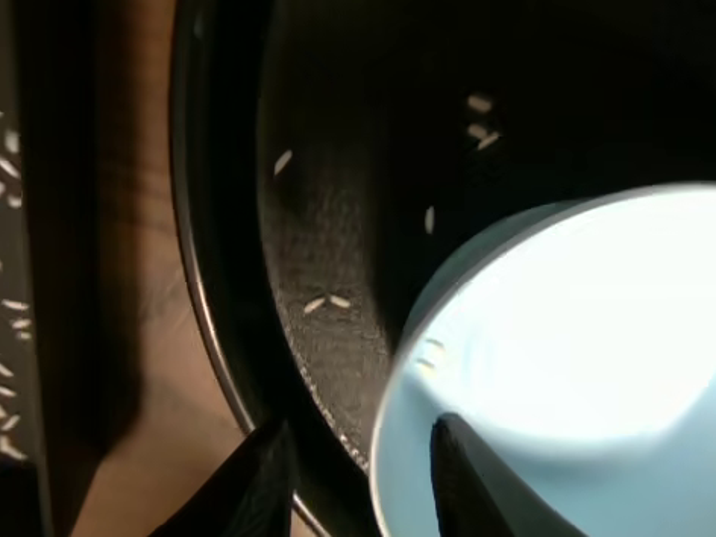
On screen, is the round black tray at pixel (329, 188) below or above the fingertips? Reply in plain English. The round black tray at pixel (329, 188) appears above the fingertips in the photo.
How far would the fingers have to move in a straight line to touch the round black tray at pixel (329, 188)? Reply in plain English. Around 6.8 cm to the round black tray at pixel (329, 188).
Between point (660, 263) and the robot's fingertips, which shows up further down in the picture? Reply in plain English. In the picture, the robot's fingertips appear further down.
